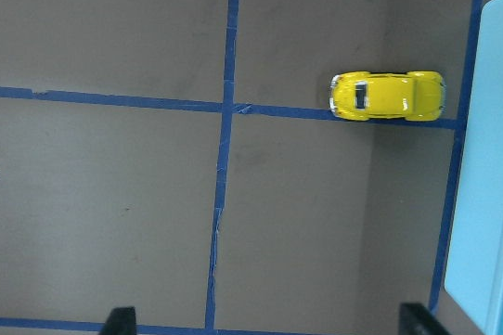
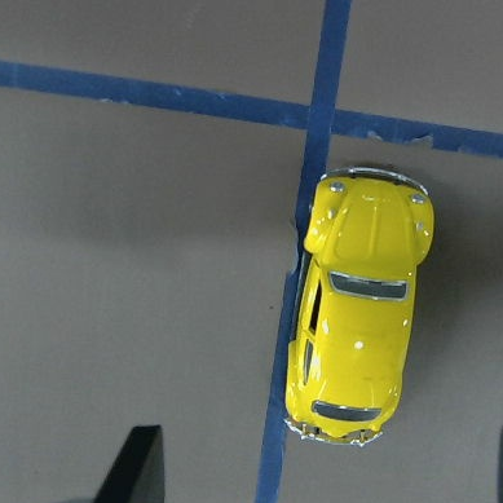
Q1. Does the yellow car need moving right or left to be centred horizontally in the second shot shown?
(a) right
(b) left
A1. (b) left

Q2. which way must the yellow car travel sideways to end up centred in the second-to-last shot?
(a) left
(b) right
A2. (a) left

